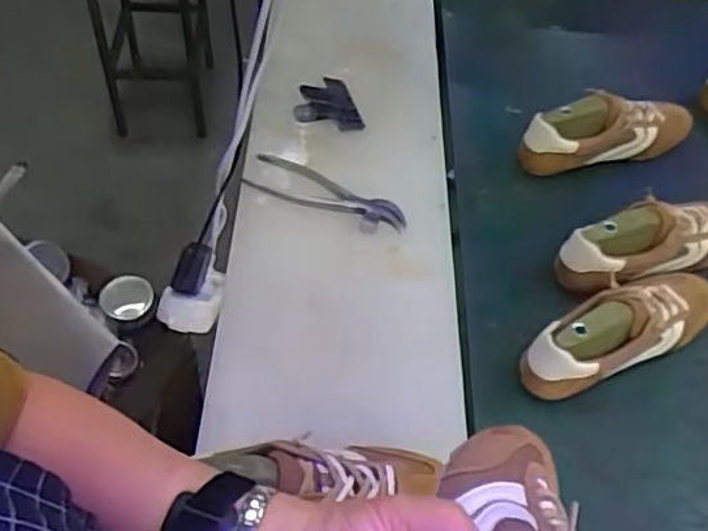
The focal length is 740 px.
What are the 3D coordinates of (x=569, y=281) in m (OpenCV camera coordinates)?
(0.244, 0.018, 0.831)

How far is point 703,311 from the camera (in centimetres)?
79.8

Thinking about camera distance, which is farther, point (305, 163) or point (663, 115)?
point (663, 115)

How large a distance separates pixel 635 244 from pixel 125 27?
1896 mm

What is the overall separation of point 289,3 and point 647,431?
2.760ft

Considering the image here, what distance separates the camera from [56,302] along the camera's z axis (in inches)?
40.40

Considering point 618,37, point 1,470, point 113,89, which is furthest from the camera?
point 113,89

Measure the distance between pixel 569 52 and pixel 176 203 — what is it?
1199 millimetres

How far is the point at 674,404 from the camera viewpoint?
764 millimetres

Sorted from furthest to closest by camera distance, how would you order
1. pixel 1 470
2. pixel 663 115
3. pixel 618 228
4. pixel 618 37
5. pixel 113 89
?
pixel 113 89 → pixel 618 37 → pixel 663 115 → pixel 618 228 → pixel 1 470

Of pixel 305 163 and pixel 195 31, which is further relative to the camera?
pixel 195 31

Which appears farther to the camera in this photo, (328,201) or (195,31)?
(195,31)

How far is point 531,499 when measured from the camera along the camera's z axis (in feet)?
1.357

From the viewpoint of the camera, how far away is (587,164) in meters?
0.978

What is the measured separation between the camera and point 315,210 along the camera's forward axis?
0.842 metres

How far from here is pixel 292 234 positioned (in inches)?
32.07

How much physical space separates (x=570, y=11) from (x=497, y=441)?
38.65 inches

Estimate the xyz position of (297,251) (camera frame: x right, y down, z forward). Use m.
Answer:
(-0.061, -0.015, 0.795)

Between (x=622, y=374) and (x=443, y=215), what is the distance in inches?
10.26

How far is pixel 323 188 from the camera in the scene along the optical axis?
86.7cm

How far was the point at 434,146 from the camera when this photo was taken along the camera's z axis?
92.0cm

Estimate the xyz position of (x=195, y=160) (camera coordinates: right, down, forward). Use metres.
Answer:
(-0.447, -0.296, 2.087)

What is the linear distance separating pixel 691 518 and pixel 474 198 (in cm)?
43.5
